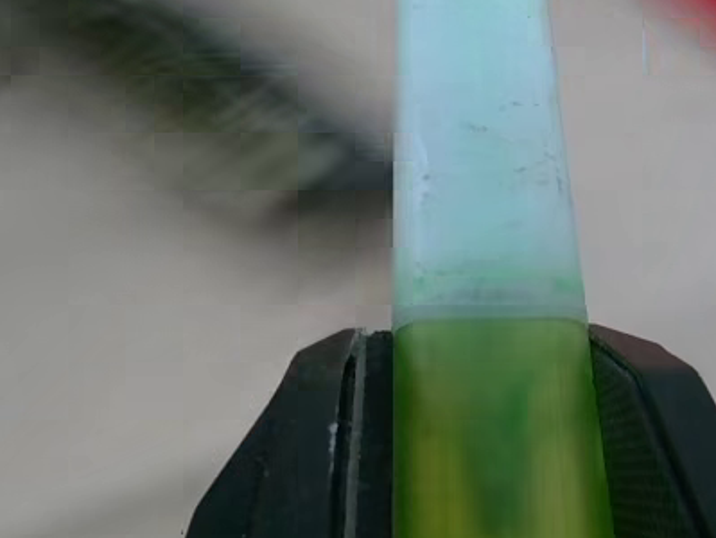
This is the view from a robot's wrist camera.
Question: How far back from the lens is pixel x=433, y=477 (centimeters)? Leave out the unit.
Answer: 8

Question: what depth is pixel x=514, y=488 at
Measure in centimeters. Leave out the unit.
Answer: 8

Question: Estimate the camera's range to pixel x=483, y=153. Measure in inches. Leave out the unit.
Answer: 4

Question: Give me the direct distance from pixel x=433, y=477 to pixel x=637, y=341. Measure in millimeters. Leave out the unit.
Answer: 31

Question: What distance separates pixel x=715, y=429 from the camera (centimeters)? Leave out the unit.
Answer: 7

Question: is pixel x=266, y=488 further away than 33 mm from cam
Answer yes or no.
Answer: Yes

